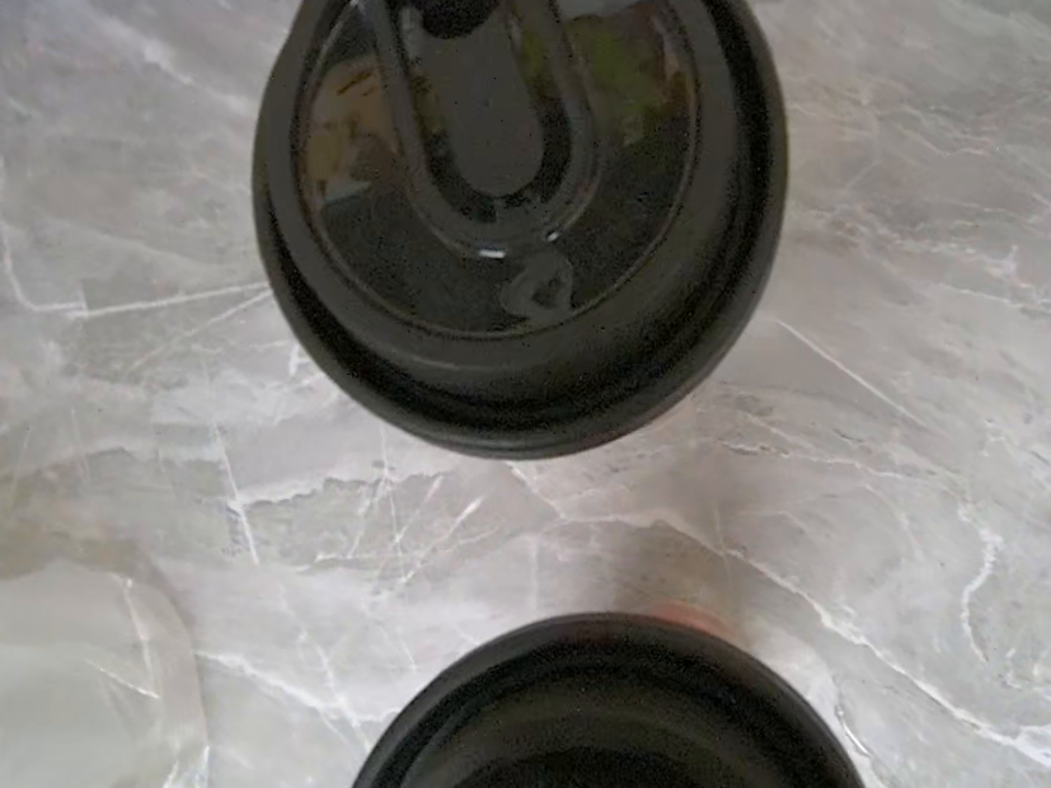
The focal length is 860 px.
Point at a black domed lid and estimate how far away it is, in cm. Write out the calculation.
Location: (522, 99)
Opposite edges: (258, 140), (779, 194)
Span in pixels = √((779 - 258)² + (194 - 140)²) = 524 px
True span ≈ 8.0 cm
Distance = focal length × true span / span in pixels = 860 × 8.0 / 524 = 13.1 cm
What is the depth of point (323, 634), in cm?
31.1
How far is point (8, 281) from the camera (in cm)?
33.2
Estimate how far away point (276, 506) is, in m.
0.316
